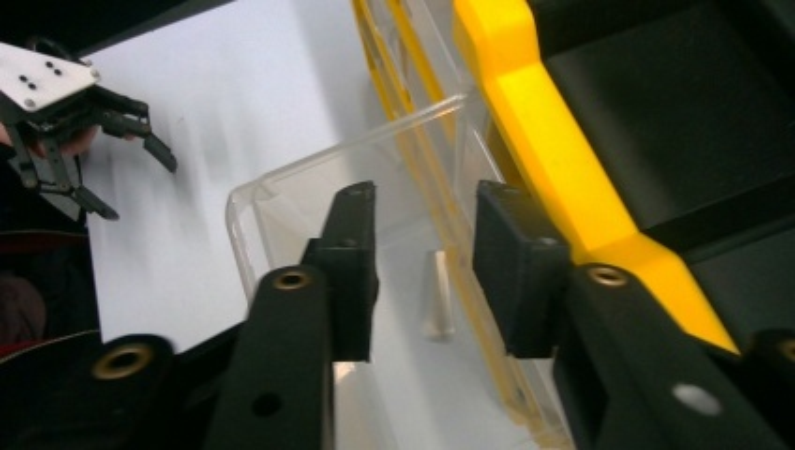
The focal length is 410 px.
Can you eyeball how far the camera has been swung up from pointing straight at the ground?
19°.
